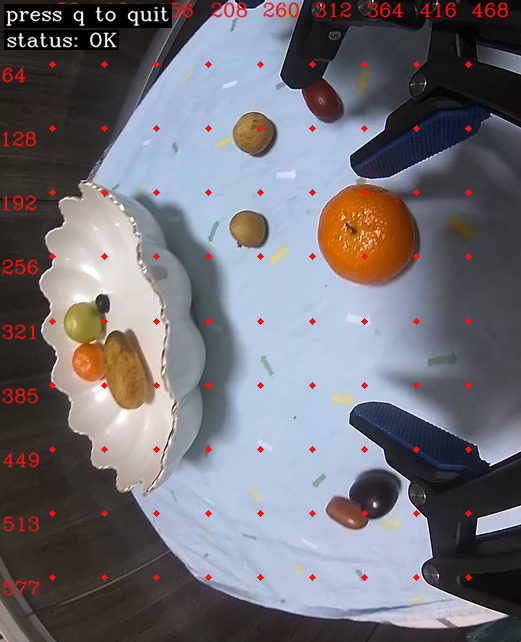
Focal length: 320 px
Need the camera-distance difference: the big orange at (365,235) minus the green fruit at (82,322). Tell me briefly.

Roughly -7.5 in.

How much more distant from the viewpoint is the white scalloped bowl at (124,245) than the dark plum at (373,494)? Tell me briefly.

Estimated 5.3 in.

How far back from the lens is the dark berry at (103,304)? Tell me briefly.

I'd estimate 12.7 in.

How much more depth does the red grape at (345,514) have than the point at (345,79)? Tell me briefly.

Depth difference is 1.4 in.

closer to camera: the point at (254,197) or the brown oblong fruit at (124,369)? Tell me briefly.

Should be the point at (254,197).

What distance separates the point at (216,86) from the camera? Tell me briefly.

The camera is 7.8 in from the point at (216,86).

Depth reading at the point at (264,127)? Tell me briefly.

I'd estimate 6.5 in.

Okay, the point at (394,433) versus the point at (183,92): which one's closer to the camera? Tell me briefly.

I'd say the point at (394,433).

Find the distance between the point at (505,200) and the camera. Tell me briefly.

The camera is 4.2 in from the point at (505,200).

